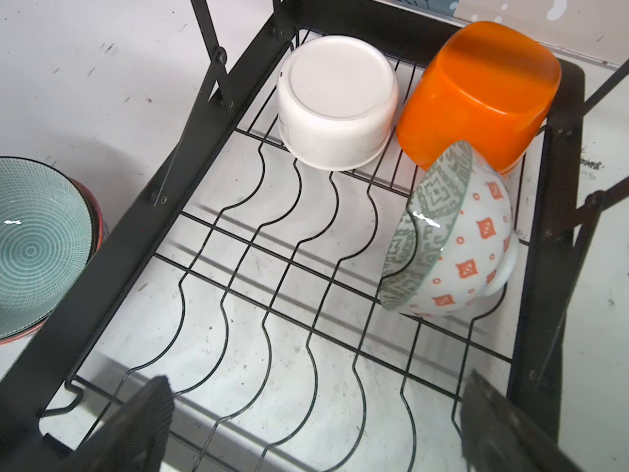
Q: vertical distance from gripper axis to the rack at <7, 440> (gripper frame)? Give it in mm. Number only. Count down as positive.
A: +108
Q: Which is more near to the fingers, the patterned bowl at <450, 260> or the white bowl at <337, 78>?
A: patterned bowl
Q: Robot: what's my move to the orange bowl at <482, 94> in my own frame, on all axes? Give it in mm. Number only. Positive means left and down and forward.
A: [-119, -48, +176]
Q: Left or right of the claw is the rack at <7, 440>?
A: left
Q: How far is the rack at <7, 440> from where the picture was taken? Give it in mm. Number only.
A: 185
